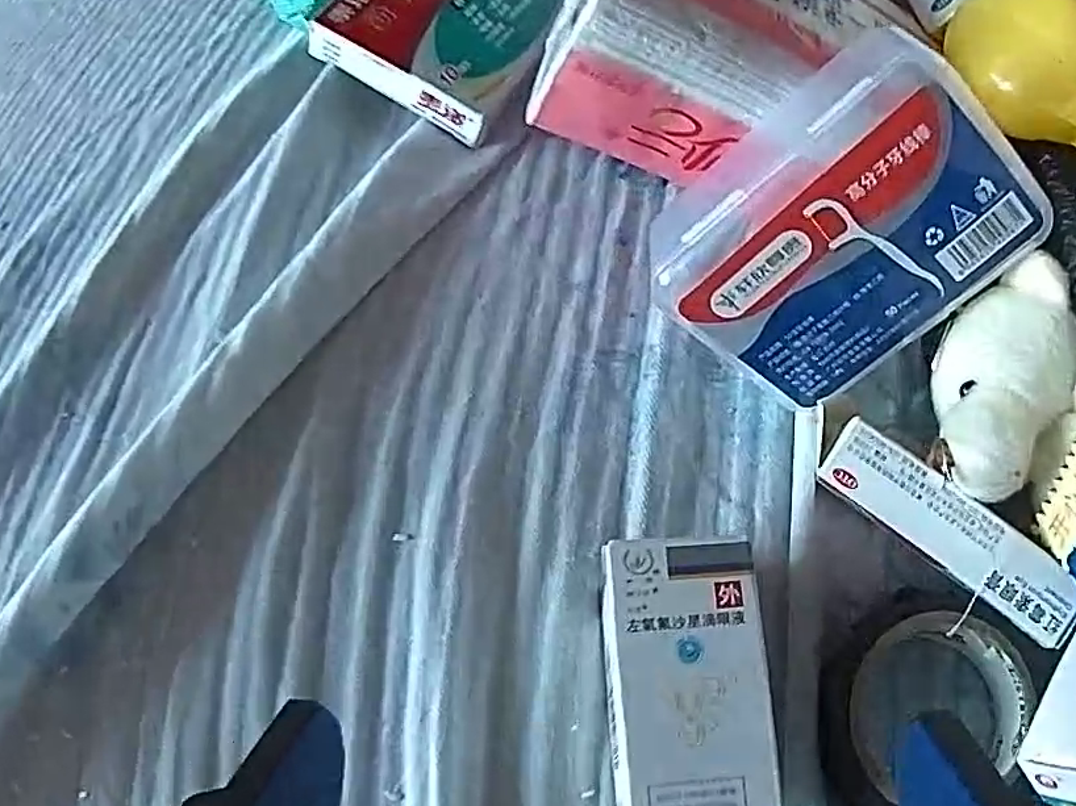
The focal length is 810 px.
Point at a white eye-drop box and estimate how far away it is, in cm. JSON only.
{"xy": [689, 706], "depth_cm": 16.3}
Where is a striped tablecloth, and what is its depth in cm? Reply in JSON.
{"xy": [154, 345], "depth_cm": 22.1}
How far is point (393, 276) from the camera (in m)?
0.228
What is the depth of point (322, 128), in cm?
24.6
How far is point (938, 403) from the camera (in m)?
0.176
